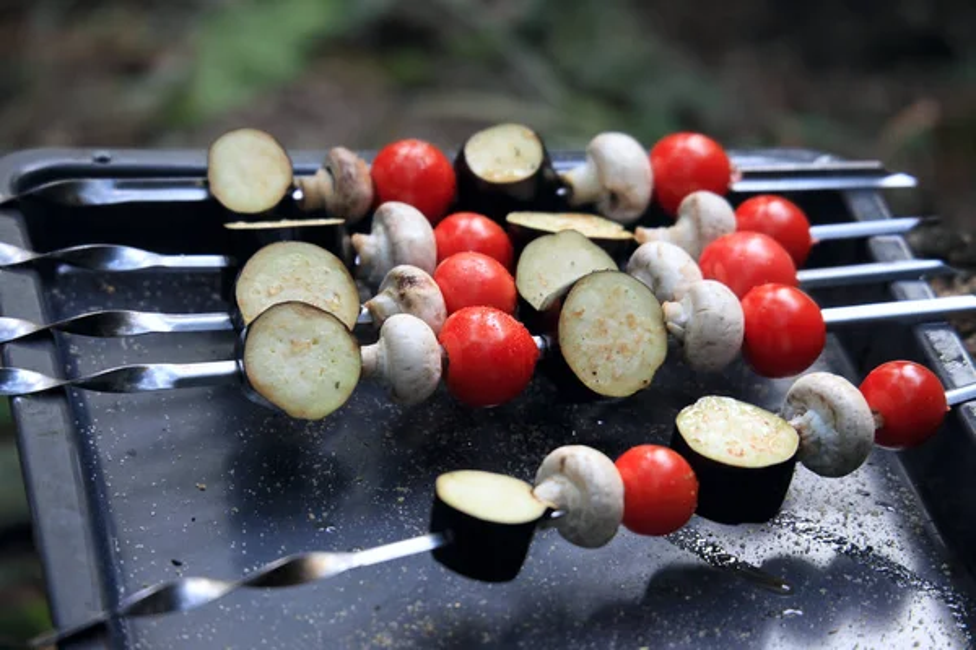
depth at the red cherry tomato seen at x=487, y=356 (metres) ... 0.604
the sliced eggplant with skin seen at x=737, y=459 to the red cherry tomato seen at x=487, y=356 straight line (metres) ... 0.104
Distance (the point at x=747, y=278, the white mushroom seen at x=830, y=423) (metres) ... 0.090
the sliced eggplant with skin seen at x=737, y=459 distance from lens (metres) ... 0.579
the white mushroom seen at x=830, y=423 camera range (metres) ... 0.603
the point at x=747, y=278 camera distance (metres) ... 0.669
camera depth of the point at x=165, y=546 (metres) ... 0.560
the point at x=165, y=546–the point at x=225, y=488 distance (metres) ... 0.036
